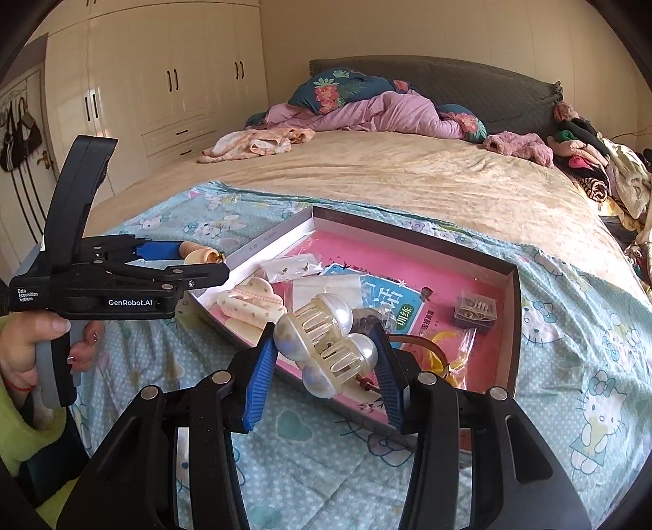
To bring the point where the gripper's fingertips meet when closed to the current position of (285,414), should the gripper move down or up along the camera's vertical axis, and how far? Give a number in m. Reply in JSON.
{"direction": "down", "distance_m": 0.076}

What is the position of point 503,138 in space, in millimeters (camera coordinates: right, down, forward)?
(955, -690, 944)

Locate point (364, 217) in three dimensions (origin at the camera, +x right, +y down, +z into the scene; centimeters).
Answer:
(5.5, -6.9, 33.6)

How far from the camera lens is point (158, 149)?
1.648 m

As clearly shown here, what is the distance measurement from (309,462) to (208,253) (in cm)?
17.5

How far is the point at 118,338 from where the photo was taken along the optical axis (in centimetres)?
22.4

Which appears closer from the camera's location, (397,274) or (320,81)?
(397,274)

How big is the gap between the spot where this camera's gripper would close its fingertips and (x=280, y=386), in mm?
91

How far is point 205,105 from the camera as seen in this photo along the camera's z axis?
1.845 m

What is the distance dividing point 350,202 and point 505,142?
1146mm

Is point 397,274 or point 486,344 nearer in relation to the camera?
point 486,344

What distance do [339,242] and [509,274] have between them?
0.766 ft

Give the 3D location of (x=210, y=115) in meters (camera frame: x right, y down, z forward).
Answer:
(-1.122, -1.492, 1.941)

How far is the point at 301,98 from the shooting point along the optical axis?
3.770ft

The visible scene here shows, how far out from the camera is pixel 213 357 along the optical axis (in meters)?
0.205

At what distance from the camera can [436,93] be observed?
138.7 centimetres

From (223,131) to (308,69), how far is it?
1.098m

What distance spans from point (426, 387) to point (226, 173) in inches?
32.59

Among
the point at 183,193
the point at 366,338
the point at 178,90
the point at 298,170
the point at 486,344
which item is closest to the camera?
the point at 366,338

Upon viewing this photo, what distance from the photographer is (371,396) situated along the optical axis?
17.3cm

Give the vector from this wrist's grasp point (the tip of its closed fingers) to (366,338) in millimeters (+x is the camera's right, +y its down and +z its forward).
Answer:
(17, -6, -27)

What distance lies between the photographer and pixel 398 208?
1.406ft

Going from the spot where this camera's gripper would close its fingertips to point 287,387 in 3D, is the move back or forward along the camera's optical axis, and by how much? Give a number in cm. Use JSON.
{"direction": "forward", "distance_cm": 5.6}

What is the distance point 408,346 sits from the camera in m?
0.209

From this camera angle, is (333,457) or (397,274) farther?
(397,274)

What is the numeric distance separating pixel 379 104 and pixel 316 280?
1.354 meters

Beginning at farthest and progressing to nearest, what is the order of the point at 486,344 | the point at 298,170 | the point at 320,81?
1. the point at 320,81
2. the point at 298,170
3. the point at 486,344
